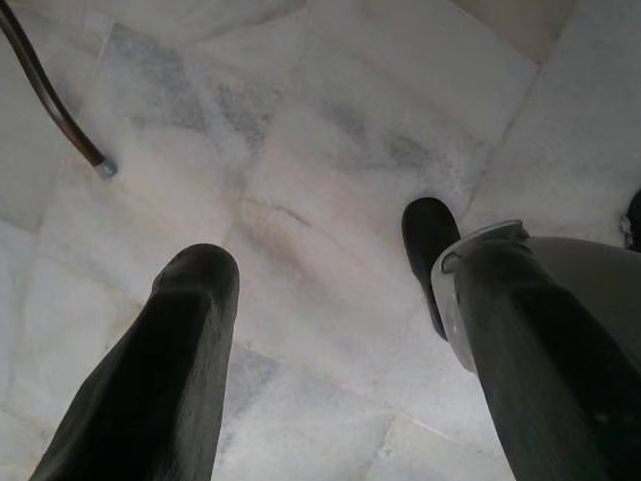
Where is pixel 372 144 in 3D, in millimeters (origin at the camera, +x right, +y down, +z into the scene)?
(69, -127, 604)

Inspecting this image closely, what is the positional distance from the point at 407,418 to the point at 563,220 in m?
0.337

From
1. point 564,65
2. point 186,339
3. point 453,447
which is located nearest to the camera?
point 186,339

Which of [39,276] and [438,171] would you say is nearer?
[438,171]

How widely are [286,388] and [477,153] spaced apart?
1.361ft

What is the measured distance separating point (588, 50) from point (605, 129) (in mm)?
101

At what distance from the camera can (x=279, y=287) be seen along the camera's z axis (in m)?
0.636

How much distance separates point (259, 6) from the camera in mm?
610

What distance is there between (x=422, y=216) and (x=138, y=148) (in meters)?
0.405

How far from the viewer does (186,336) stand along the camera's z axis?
0.067 metres

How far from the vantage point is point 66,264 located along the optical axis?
670 millimetres

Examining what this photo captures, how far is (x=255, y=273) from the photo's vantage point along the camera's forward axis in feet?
2.094

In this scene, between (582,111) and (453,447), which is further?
(453,447)

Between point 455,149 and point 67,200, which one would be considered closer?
point 455,149

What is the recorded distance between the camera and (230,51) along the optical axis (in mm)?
617

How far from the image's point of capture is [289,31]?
1.990 feet

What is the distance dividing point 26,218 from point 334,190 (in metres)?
0.463

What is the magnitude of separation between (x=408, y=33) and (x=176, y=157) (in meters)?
0.354

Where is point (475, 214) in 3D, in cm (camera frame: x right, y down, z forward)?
(20.4, -3.4, 59.9)

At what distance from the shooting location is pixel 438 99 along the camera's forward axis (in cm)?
59.0

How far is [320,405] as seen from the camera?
0.644 m

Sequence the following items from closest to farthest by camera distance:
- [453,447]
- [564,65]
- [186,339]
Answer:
[186,339], [564,65], [453,447]

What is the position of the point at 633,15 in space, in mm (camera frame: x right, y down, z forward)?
(385, -277, 559)
